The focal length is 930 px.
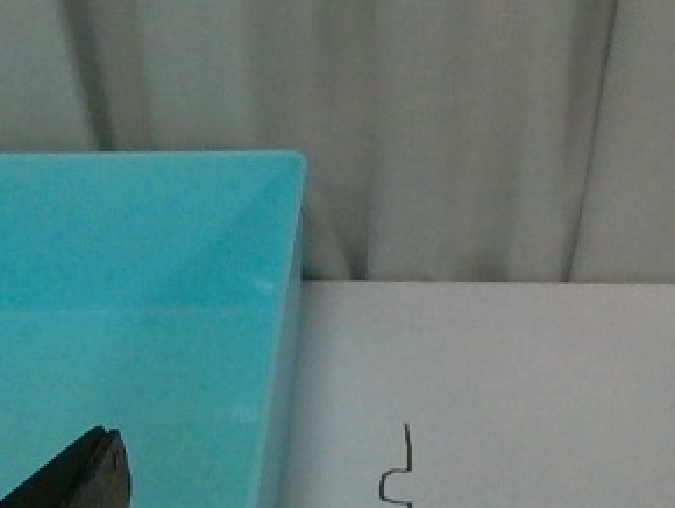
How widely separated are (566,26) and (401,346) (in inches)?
7.84

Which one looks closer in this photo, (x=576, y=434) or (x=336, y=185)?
(x=576, y=434)

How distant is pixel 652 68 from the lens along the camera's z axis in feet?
1.601

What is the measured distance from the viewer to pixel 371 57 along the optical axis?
0.511 meters

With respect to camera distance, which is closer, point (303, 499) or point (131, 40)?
point (303, 499)

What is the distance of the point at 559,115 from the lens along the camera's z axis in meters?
0.518

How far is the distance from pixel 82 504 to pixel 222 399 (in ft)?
1.340

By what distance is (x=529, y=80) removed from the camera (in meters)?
0.506

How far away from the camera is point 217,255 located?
54.2cm

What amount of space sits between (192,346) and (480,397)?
164mm

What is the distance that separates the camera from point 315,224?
579 millimetres

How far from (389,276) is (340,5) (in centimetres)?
17.6

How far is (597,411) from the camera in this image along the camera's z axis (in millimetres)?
483

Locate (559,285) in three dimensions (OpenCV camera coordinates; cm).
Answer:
(14.1, 2.0, 57.9)

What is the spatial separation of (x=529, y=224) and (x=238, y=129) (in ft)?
0.606

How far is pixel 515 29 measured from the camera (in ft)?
1.604

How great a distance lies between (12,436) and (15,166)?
5.66 inches

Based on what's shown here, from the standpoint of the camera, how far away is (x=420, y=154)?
535mm

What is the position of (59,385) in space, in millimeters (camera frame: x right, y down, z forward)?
(-148, 70, 508)

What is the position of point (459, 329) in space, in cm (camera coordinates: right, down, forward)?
(7.2, 4.4, 54.4)
